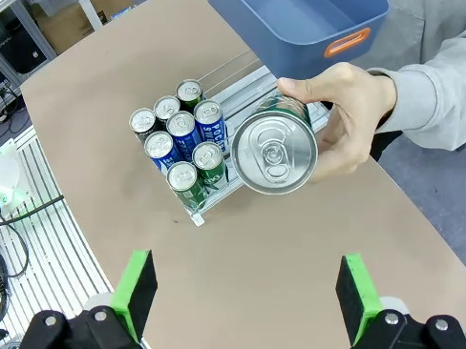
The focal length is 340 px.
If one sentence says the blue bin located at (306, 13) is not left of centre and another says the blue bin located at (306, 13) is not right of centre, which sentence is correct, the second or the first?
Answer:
the first
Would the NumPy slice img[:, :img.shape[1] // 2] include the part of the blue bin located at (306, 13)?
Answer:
no
